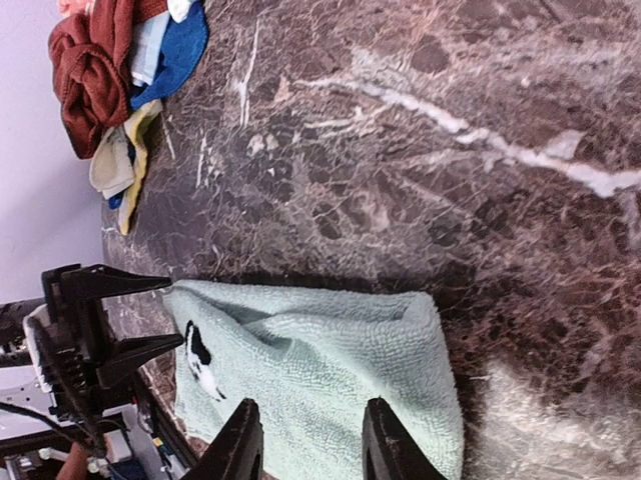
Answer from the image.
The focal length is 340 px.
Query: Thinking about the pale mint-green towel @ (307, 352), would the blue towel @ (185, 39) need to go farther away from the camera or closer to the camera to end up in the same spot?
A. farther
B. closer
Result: B.
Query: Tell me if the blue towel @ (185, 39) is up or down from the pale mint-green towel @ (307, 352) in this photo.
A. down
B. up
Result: B.
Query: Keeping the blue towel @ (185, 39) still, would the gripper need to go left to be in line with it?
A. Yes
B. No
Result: A.
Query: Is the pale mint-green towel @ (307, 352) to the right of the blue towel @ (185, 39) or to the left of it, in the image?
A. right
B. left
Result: A.
